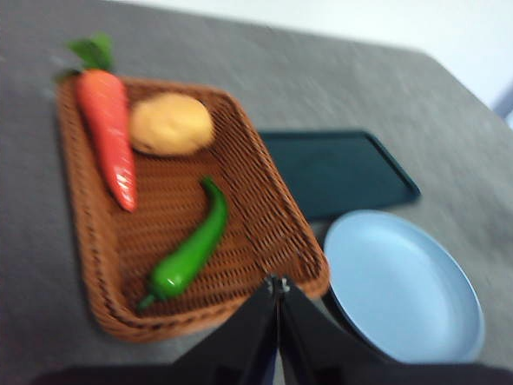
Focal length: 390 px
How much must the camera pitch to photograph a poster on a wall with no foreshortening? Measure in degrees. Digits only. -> 42
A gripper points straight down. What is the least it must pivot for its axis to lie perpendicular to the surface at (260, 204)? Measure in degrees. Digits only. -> 64
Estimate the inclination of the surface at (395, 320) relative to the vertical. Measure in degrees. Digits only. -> 90
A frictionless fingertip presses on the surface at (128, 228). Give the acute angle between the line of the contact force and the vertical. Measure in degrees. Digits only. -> 2
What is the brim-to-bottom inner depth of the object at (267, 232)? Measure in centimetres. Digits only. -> 5.5
